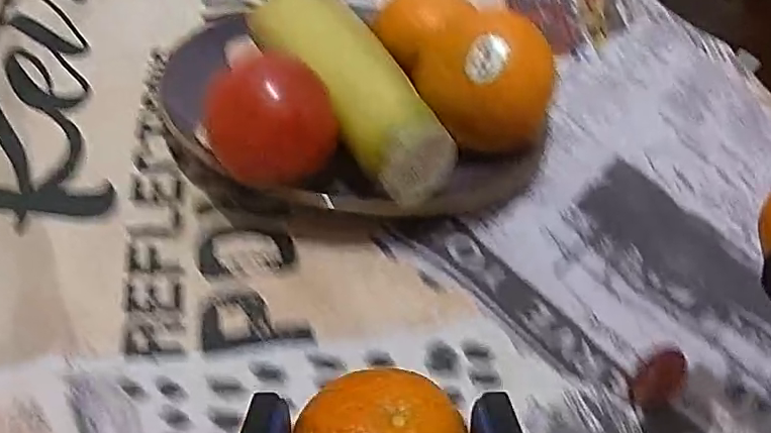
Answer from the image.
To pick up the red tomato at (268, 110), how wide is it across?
4.6 centimeters

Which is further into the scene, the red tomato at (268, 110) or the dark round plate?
The dark round plate

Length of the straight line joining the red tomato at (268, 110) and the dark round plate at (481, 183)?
9.9 centimeters

